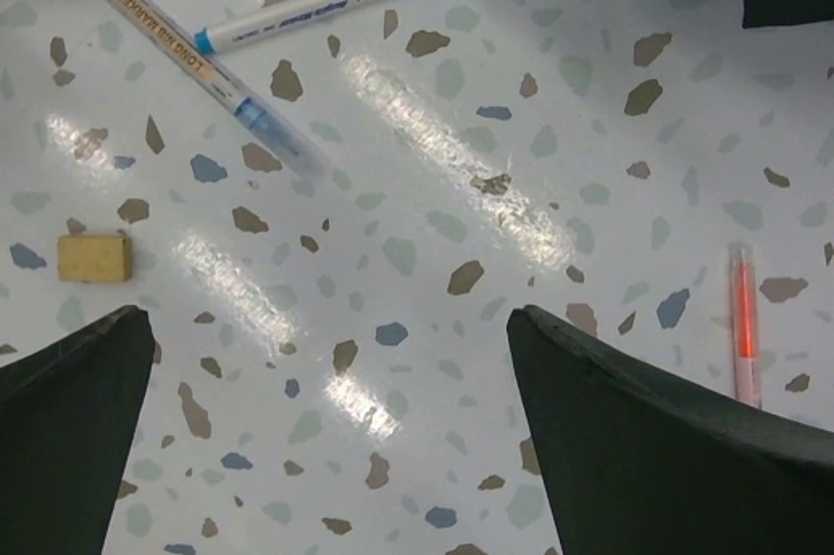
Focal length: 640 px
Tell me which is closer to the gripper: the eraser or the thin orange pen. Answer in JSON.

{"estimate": "eraser"}

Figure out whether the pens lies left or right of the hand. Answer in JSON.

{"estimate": "left"}

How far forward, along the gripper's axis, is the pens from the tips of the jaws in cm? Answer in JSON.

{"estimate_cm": 17.2}

